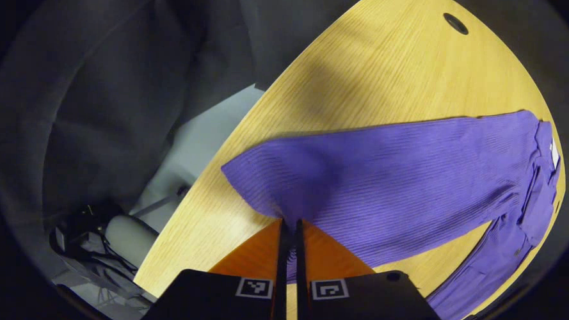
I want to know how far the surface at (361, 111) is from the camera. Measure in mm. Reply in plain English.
The camera is separated from the surface at (361, 111) by 159 mm.
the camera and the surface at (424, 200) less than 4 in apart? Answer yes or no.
no
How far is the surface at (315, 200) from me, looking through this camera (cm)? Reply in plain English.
The surface at (315, 200) sits 15 cm from the camera.
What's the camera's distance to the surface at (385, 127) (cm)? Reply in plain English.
The surface at (385, 127) is at a depth of 15 cm.
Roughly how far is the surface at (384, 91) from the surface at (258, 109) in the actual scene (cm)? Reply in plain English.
The segment joining the surface at (384, 91) and the surface at (258, 109) has a length of 11 cm.
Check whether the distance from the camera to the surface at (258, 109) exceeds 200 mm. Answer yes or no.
no
